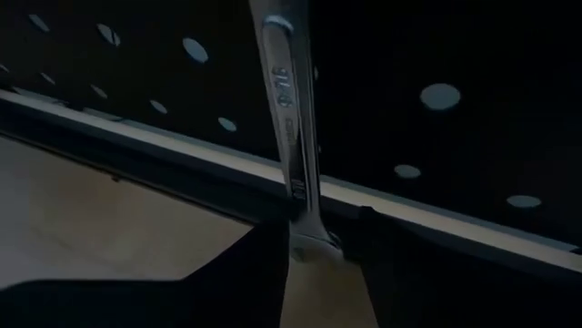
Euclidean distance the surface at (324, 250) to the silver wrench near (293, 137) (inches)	2.5
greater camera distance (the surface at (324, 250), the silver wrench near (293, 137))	surface at (324, 250)
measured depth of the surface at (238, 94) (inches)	3.5
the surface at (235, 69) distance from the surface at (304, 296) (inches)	3.9
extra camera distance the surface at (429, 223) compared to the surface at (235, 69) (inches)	1.3
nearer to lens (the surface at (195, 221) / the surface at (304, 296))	surface at (304, 296)
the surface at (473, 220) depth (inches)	4.0
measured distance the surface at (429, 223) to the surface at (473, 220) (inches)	0.6
